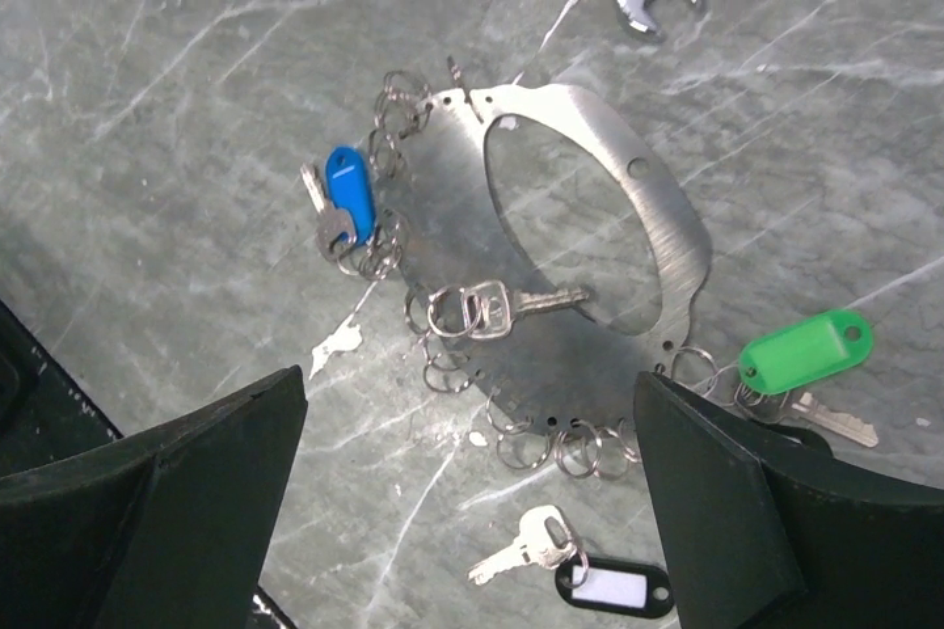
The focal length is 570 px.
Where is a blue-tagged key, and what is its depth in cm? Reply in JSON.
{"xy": [348, 176], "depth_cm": 27.2}
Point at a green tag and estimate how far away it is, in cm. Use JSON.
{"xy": [822, 346], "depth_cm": 21.5}
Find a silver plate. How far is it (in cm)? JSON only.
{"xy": [556, 372], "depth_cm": 24.1}
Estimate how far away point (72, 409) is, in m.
0.322
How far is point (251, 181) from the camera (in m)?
0.294
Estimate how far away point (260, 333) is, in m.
0.289
